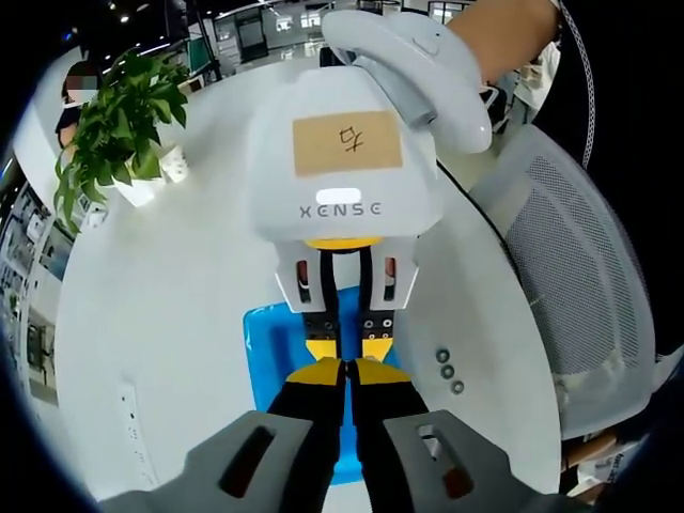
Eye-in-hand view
Prompt: What's the depth of the container at 268,342 in this frame?
Response: The camera is 209mm from the container at 268,342.

Prompt: What's the depth of the washers at 449,370 in this frame?
Response: The camera is 196mm from the washers at 449,370.

Prompt: What's the depth of the spot at 434,375 in this frame?
Response: The camera is 196mm from the spot at 434,375.

Prompt: What's the depth of the spot at 325,369 in this frame?
Response: The camera is 99mm from the spot at 325,369.

Prompt: What's the depth of the spot at 512,180 in this frame?
Response: The camera is 259mm from the spot at 512,180.

Prompt: What's the depth of the spot at 242,227 in this frame?
Response: The camera is 298mm from the spot at 242,227.

